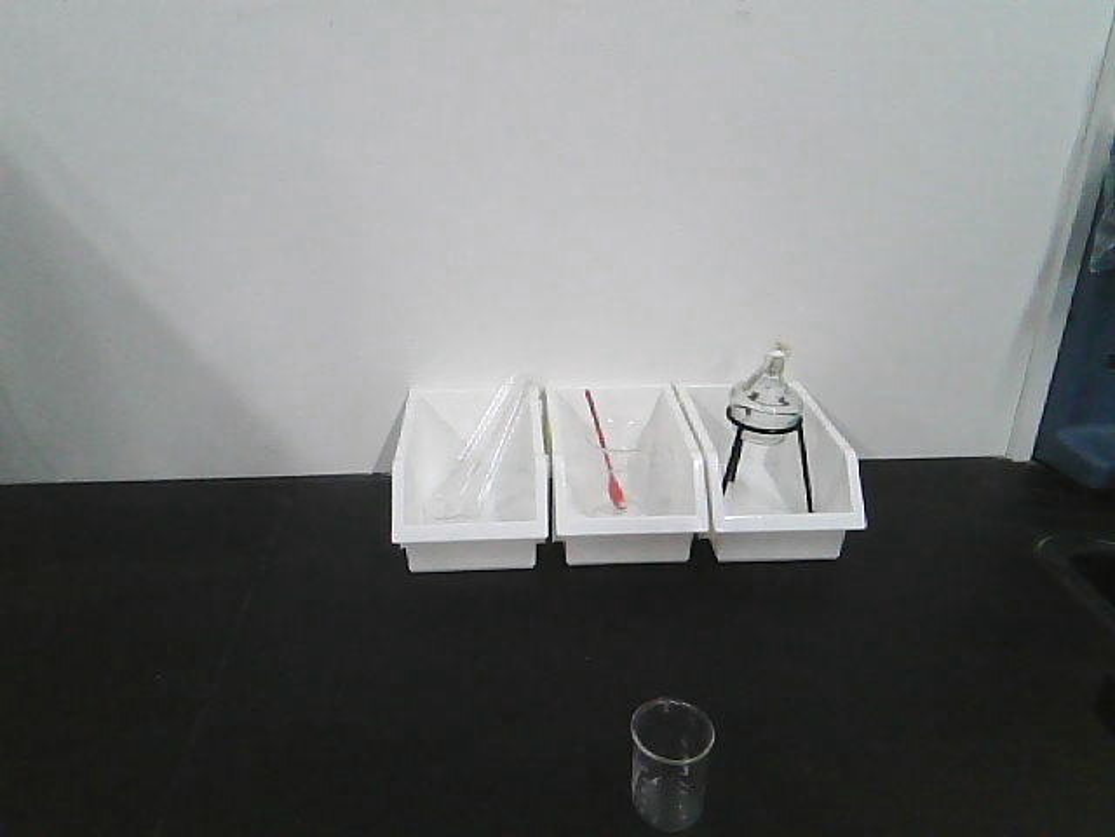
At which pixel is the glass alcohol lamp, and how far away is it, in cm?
(767, 396), 91.7 cm
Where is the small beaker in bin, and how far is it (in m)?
(619, 469), 0.997 m
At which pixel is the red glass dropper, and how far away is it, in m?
(615, 487), 0.984 m
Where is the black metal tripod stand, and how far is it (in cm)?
(732, 464), 105.1 cm
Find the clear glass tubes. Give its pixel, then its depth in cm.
(478, 442), 103.4 cm
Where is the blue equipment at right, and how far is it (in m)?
(1075, 445), 1.044 m
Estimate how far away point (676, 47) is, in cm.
89.3
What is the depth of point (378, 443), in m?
1.048
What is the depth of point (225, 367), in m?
1.006
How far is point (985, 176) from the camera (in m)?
0.971
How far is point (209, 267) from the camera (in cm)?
95.9
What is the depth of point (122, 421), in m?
1.022
